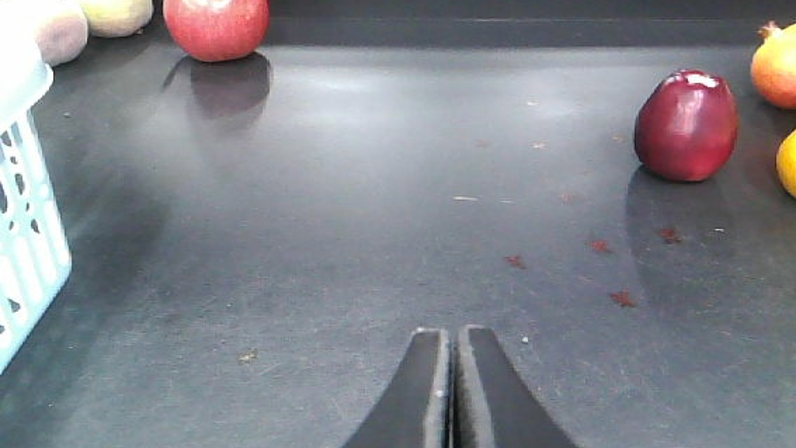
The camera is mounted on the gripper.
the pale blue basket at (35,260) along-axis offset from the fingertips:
268 millimetres.
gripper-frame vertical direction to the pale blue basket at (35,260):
Down.
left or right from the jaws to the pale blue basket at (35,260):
Left.
